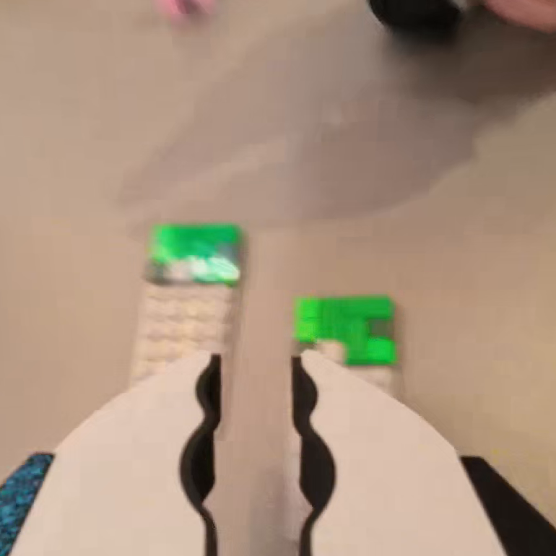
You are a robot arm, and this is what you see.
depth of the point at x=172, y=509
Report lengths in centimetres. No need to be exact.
8
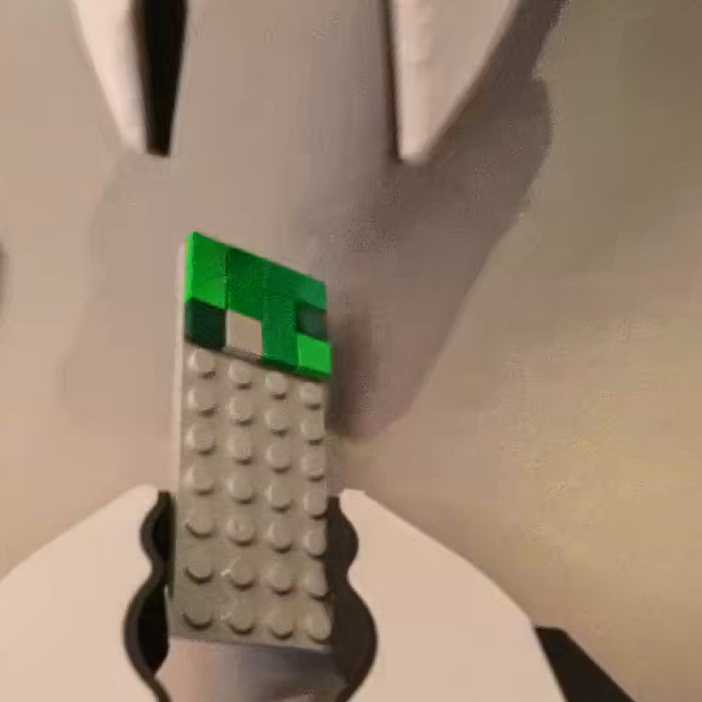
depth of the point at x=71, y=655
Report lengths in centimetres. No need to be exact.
8
